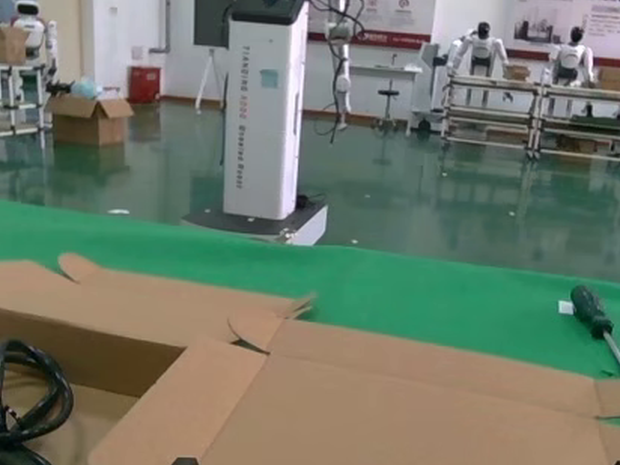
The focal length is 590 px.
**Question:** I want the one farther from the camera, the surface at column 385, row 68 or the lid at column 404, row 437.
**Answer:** surface at column 385, row 68

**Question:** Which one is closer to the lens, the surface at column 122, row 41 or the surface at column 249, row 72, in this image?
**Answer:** surface at column 249, row 72

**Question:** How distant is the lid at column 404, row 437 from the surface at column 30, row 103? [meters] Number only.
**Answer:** 5.61

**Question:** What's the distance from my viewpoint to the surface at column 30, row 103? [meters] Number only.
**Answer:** 5.25

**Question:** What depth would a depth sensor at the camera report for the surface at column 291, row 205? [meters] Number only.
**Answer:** 2.71

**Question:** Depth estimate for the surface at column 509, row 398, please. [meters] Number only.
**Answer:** 0.39

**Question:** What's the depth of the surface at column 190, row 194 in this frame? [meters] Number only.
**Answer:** 4.04

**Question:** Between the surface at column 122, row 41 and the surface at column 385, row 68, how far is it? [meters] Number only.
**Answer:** 3.08

